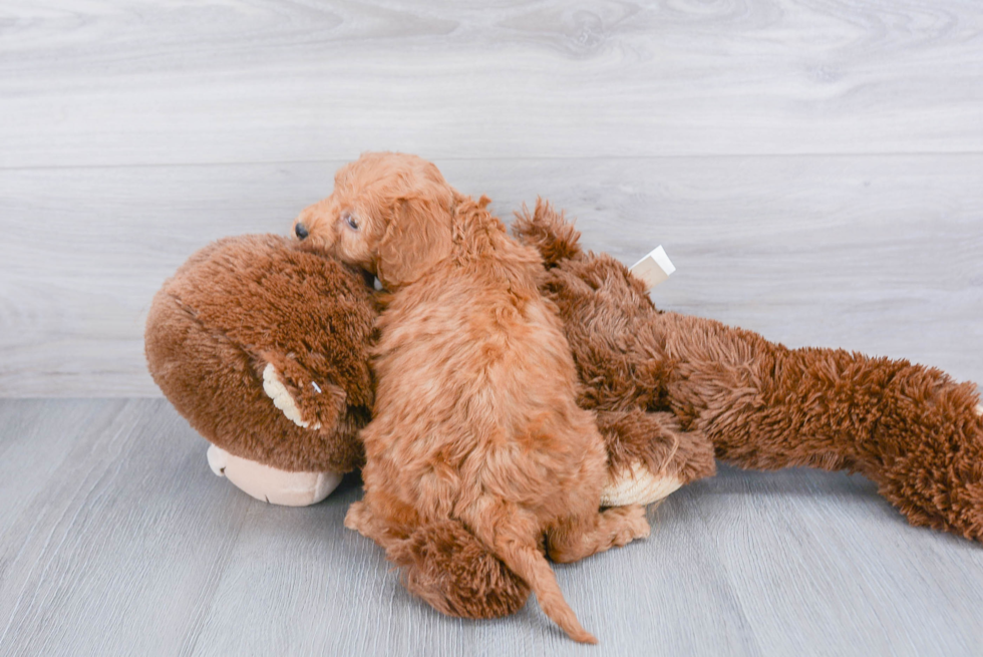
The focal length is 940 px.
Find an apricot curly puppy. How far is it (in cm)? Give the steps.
Pixel: (467, 382)
Opposite edges: (371, 153), (576, 639)
Size in pixels = sqrt((576 - 371)^2 + (639 - 153)^2) = 527 px
True size ≈ 40.0 cm
Distance from the camera = focal length * true size / size in pixels = 940 * 40.0 / 527 = 71.3 cm
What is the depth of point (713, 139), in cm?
87.1
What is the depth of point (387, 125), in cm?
86.7
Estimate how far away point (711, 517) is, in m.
0.806
